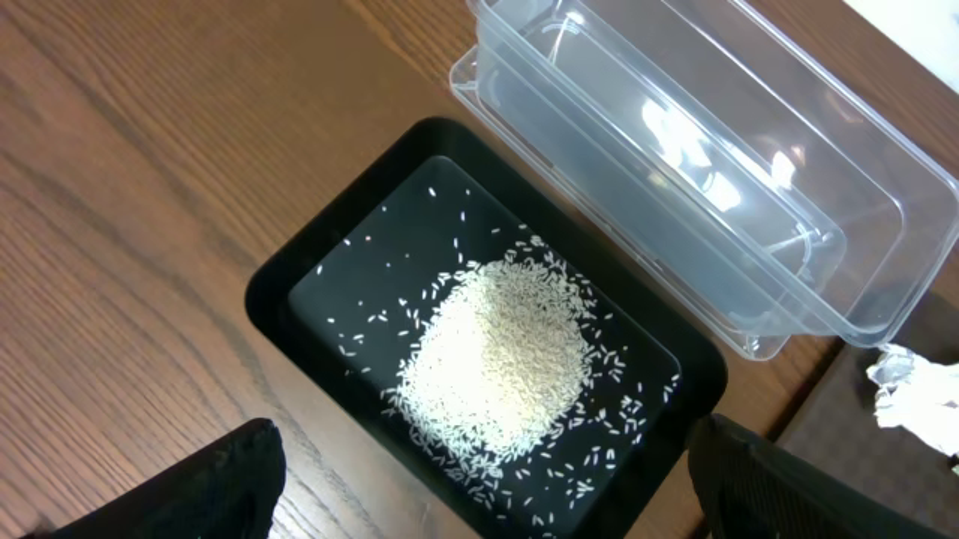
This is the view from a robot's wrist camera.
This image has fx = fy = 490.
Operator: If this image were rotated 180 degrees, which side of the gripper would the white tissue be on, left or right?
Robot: left
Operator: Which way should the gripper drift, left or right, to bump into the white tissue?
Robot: right
